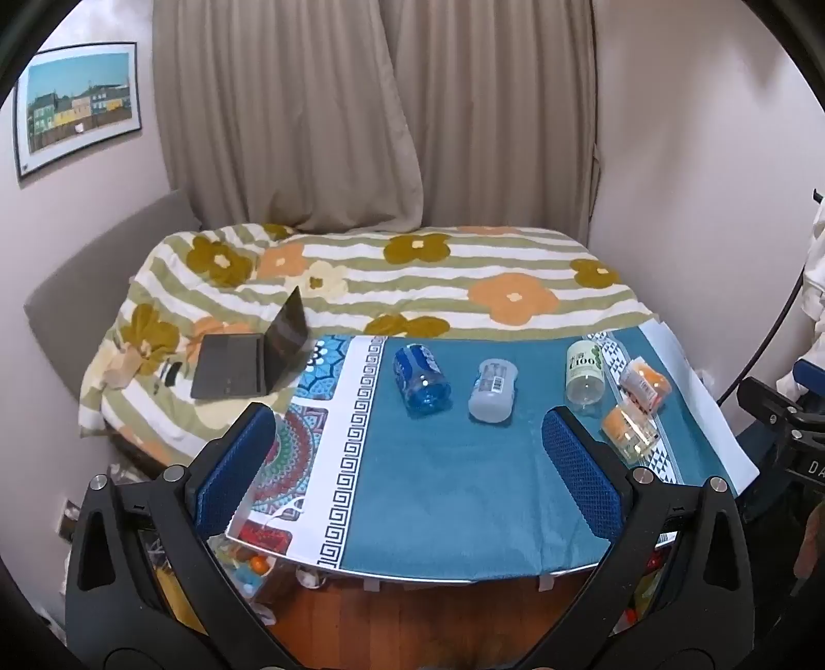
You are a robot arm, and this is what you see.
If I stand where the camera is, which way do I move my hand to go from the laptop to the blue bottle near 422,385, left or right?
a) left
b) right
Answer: b) right
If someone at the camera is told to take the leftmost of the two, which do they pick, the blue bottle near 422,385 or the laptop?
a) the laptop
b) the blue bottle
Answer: a) the laptop
